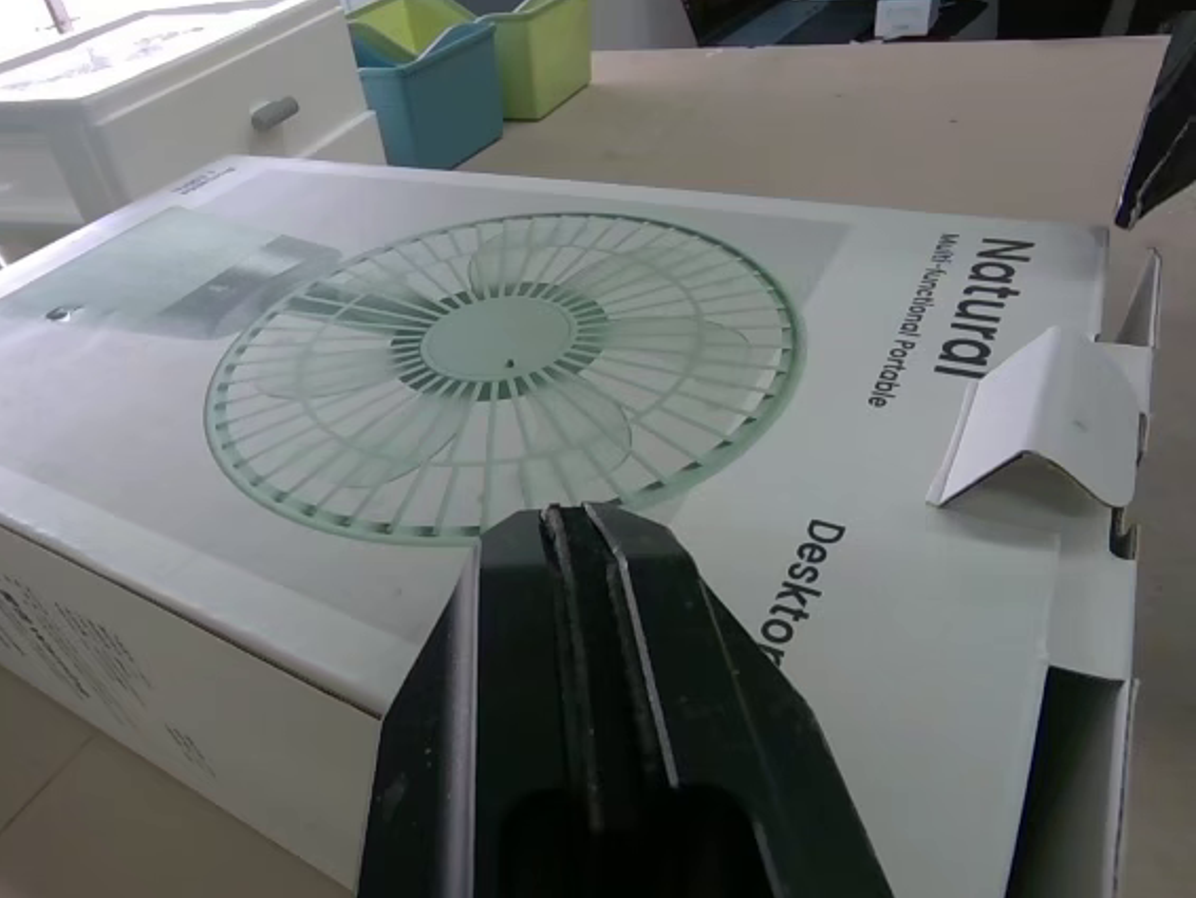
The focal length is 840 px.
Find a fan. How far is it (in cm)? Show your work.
Position in the image: (474, 372)
Endpoints: (208, 437), (791, 314)
Size in the image = √((791 - 208)² + (437 - 314)²) = 596 px
Actual size ≈ 10.4 cm
Depth = focal length · actual size / size in the image = 840 · 10.4 / 596 = 14.7 cm
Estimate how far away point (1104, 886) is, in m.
0.081
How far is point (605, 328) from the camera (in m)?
0.152
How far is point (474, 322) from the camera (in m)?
0.160
